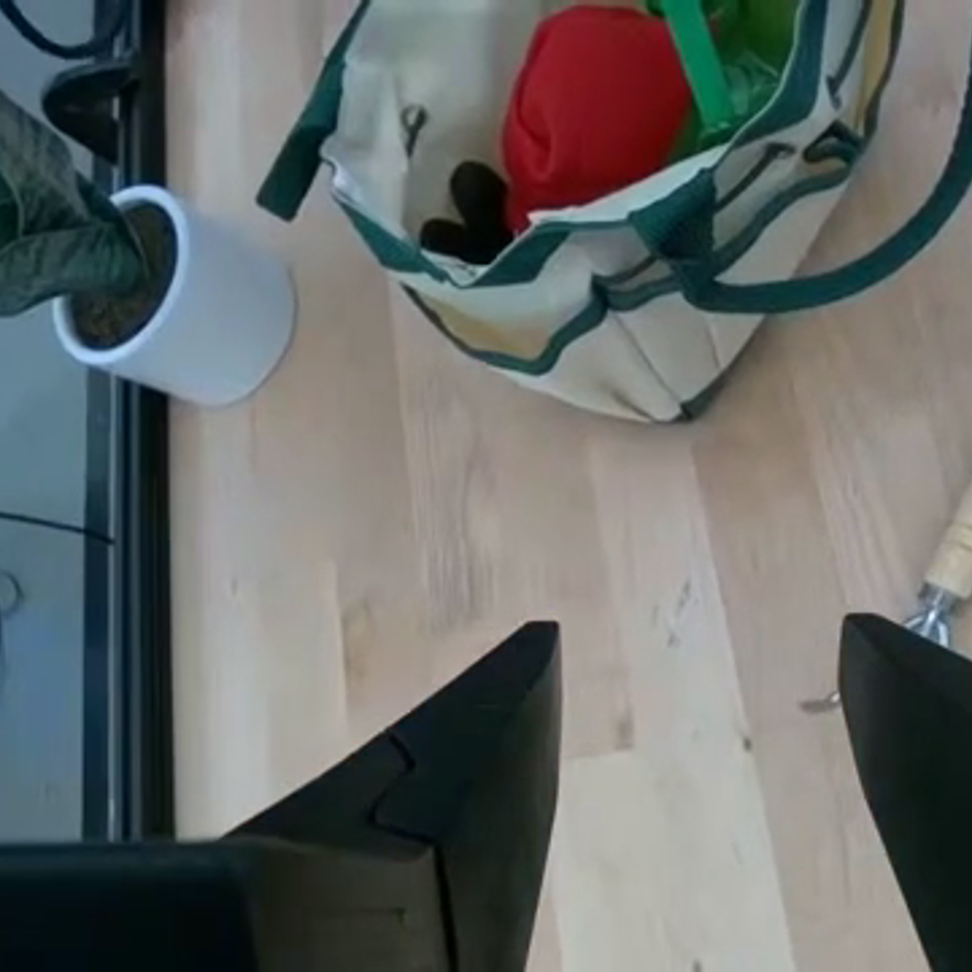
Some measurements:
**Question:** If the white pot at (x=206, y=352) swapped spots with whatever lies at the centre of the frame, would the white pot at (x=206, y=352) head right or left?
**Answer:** Right.

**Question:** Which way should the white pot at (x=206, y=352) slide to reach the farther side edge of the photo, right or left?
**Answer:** Right.

